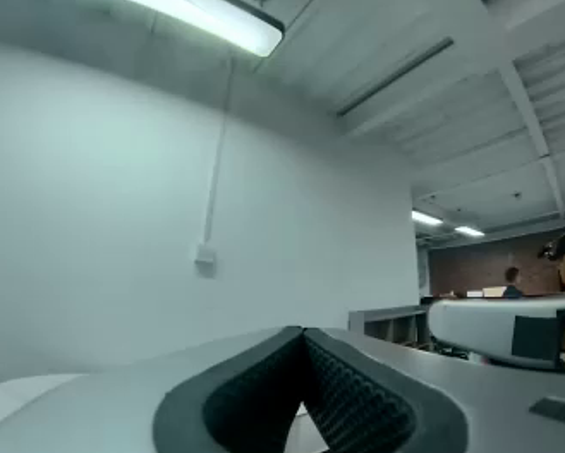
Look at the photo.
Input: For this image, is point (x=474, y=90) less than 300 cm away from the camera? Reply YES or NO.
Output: YES
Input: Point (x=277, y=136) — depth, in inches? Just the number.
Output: 63.5
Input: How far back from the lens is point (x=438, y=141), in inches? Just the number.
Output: 86.5
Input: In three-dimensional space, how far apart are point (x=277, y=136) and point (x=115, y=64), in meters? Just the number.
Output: 1.041
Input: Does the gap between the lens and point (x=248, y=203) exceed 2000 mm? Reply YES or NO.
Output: NO
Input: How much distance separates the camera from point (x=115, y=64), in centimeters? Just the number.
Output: 110.3
